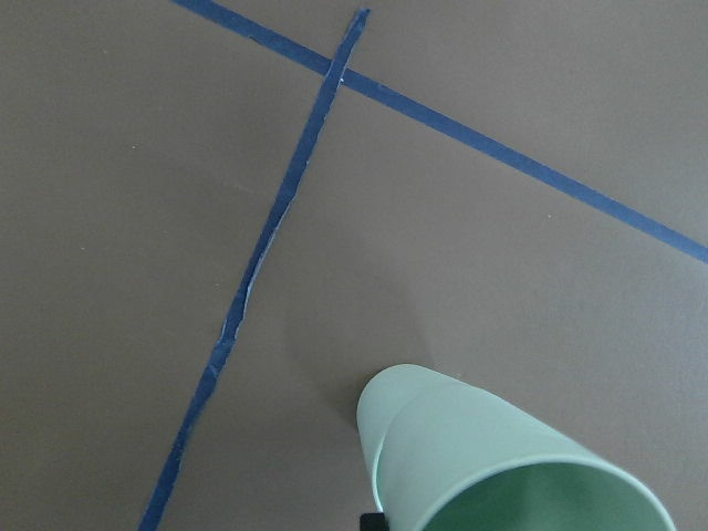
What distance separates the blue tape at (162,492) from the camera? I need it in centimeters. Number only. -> 28.6
